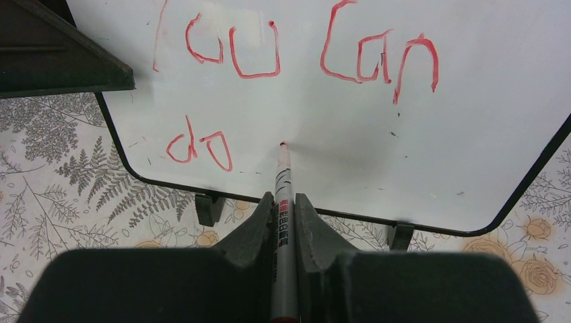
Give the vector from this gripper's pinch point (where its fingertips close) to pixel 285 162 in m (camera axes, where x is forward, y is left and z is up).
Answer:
(0.028, 0.001, 0.020)

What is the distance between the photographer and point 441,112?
6.53 inches

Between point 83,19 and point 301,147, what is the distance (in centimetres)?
15.4

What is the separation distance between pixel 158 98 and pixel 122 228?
138 millimetres

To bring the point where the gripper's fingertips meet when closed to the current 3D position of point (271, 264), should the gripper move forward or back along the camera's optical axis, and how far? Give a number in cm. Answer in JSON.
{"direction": "back", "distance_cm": 5.1}

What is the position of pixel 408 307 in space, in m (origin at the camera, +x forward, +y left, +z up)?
(0.030, -0.013, -0.015)

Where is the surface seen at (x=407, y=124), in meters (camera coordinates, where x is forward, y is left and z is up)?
(0.174, -0.071, 0.025)

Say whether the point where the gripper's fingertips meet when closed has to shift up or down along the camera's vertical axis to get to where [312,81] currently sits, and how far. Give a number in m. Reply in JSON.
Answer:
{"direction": "up", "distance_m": 0.067}

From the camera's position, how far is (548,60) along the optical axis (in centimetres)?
14.0

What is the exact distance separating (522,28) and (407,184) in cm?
10.5

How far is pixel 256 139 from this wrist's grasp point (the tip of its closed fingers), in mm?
67

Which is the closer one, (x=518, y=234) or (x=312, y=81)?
(x=312, y=81)

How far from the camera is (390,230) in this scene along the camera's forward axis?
0.239 metres

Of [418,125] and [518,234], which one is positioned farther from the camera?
[518,234]

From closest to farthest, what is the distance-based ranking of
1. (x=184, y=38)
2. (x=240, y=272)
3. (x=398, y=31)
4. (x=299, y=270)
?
(x=240, y=272) < (x=299, y=270) < (x=398, y=31) < (x=184, y=38)

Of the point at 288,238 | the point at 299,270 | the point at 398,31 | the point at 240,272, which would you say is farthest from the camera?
the point at 398,31

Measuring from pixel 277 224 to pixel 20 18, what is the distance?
0.166m

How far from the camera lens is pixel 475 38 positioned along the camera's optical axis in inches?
5.52

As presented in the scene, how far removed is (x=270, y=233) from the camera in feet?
0.319

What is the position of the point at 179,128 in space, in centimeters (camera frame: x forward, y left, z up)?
(20.9, 7.8, 2.6)

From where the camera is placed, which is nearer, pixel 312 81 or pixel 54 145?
pixel 312 81

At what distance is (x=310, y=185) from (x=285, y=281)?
133 mm

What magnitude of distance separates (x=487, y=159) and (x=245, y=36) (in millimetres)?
163

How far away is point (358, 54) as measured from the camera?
6.11 inches

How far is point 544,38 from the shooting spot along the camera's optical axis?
135mm

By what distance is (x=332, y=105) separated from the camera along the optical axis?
0.176 metres

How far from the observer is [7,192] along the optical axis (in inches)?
11.03
